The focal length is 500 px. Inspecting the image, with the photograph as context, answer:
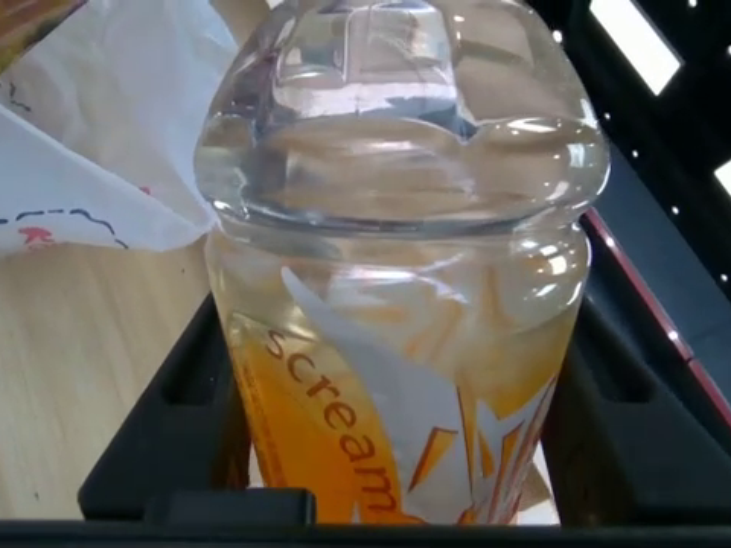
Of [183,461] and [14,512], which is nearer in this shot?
[183,461]

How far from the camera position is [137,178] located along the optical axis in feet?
0.95

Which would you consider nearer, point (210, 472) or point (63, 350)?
point (210, 472)

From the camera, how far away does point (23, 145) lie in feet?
0.63

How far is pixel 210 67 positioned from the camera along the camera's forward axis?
0.979 ft

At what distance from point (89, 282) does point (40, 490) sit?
0.13 metres

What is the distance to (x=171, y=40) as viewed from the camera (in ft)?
0.96

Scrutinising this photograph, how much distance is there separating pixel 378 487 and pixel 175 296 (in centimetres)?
33.9

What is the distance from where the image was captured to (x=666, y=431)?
0.07m

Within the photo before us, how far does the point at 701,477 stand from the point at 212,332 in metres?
0.08

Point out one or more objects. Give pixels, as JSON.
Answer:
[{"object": "bottle", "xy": [399, 289]}]

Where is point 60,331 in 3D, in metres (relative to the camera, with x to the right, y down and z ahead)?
(-0.161, 0.030, 0.260)

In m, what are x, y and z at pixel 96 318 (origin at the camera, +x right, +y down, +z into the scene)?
(-0.159, 0.027, 0.291)

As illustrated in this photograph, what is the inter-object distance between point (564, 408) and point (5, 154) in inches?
8.46

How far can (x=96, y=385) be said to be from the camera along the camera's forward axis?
263 mm

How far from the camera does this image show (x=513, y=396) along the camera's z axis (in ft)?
0.27

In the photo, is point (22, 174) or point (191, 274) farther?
point (191, 274)

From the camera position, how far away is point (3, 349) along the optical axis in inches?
8.78
